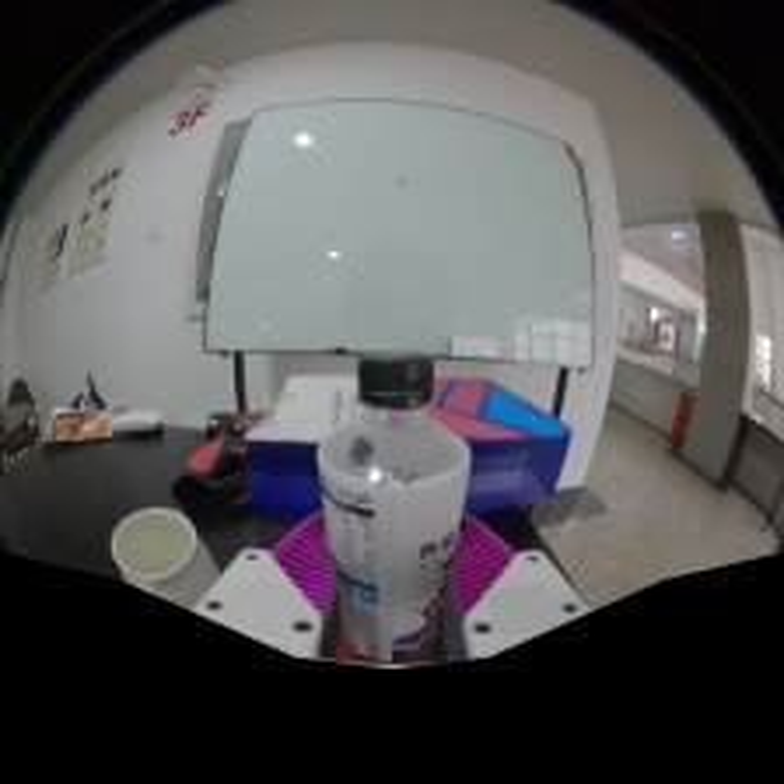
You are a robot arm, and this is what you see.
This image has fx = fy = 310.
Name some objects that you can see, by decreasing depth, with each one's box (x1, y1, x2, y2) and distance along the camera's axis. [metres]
- whiteboard: [206, 102, 595, 368], 0.744 m
- red and black tool: [172, 413, 266, 508], 0.360 m
- blue cardboard box: [248, 378, 570, 518], 0.351 m

